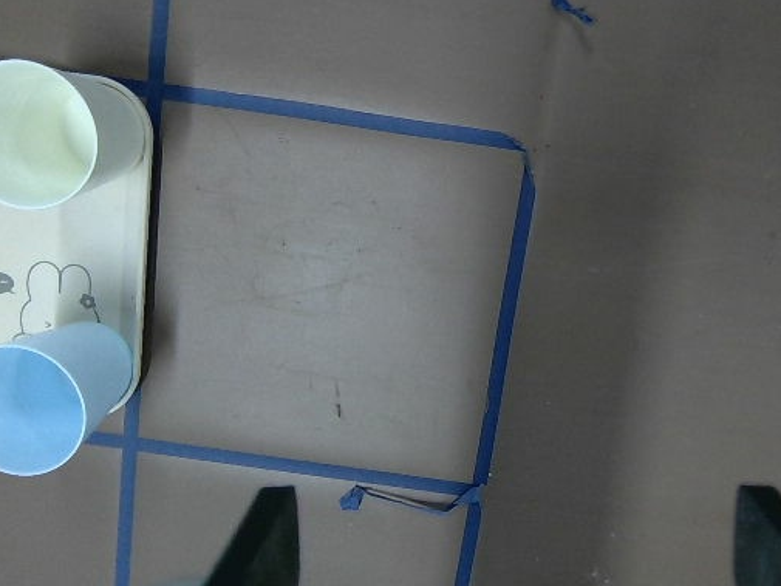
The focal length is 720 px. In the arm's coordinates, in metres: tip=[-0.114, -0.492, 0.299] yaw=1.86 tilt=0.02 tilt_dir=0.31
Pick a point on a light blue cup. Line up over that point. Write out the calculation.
Light blue cup: pixel (42, 390)
Spot straight below the gripper: (490, 269)
Offset right in the picture ≈ -0.288 m
Offset up in the picture ≈ -0.070 m
Picture right, in the arm's axes = (cos(yaw), sin(yaw)) = (cos(1.86), sin(1.86)) = (-0.285, 0.958)
Picture up, in the arm's axes = (-sin(yaw), cos(yaw)) = (-0.958, -0.285)
Move = offset right × picture right + offset up × picture up = -0.288 × (-0.285, 0.958) + (-0.070) × (-0.958, -0.285) = (0.149, -0.256) m
New position = tip + move = (-0.114, -0.492) + (0.149, -0.256) = (0.035, -0.748) m
Distance to move = √(0.149² + (-0.256)²) = 0.296 m
Lined up before moving (within 0.02 m)? 0.296 ≥ 0.02, so no
